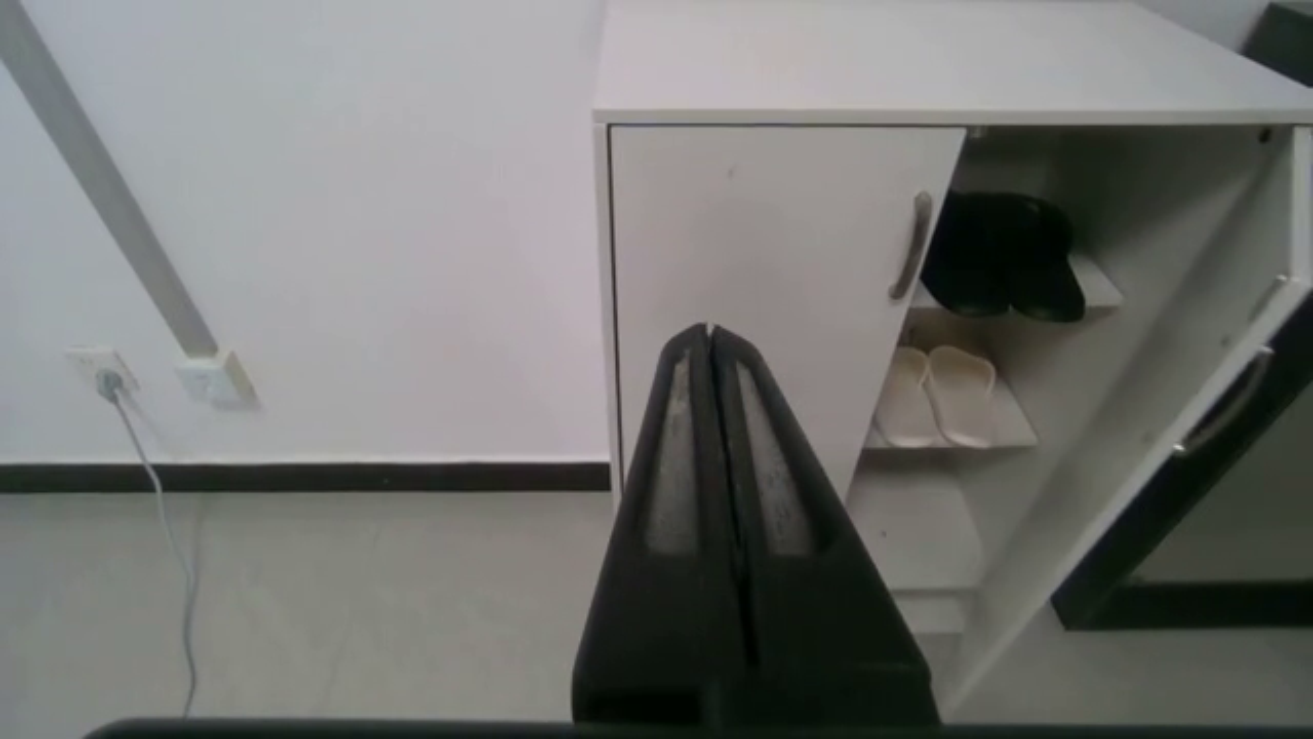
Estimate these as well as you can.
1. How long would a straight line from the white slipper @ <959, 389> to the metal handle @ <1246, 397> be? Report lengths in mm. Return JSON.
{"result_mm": 299}
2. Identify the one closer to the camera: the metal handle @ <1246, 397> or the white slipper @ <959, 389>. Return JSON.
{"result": "metal handle"}
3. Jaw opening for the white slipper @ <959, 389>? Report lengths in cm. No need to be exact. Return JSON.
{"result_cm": 8}
